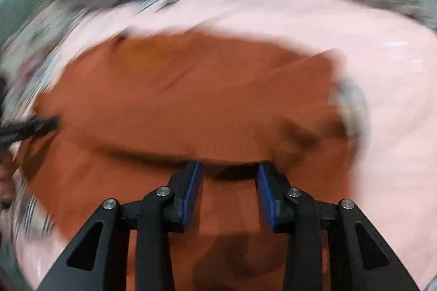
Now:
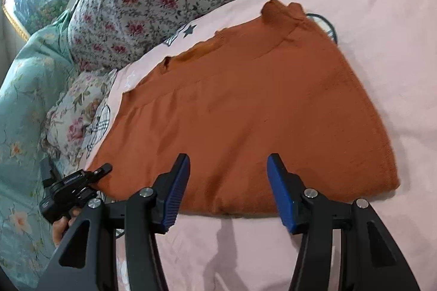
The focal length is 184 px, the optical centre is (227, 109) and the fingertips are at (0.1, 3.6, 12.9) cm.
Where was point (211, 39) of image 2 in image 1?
[180, 36]
